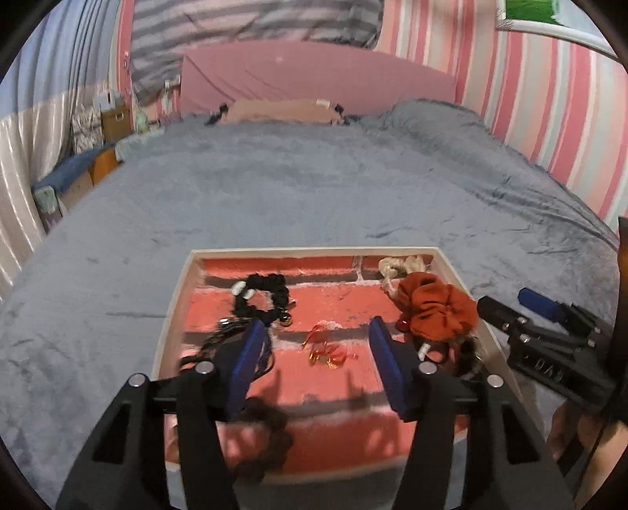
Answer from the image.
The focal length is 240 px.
Looking through the camera, pixel (434,144) is about 0.897 m away.
Of pixel (295,421) and pixel (393,64), the lower depth value goes to pixel (295,421).
The direct distance between pixel (393,64) and pixel (295,421) works out to 1.915 m.
The distance from pixel (189,207) to pixel (470,134) is 1.372 m.
Seen from the camera, of pixel (470,134) and pixel (407,59) the further one is pixel (407,59).
distance from pixel (434,144) to pixel (407,59) is roughly 1.000 m
Pixel (189,207) appears at a camera distance of 0.406 m.
Pixel (322,310) sits 0.262 m from the camera.
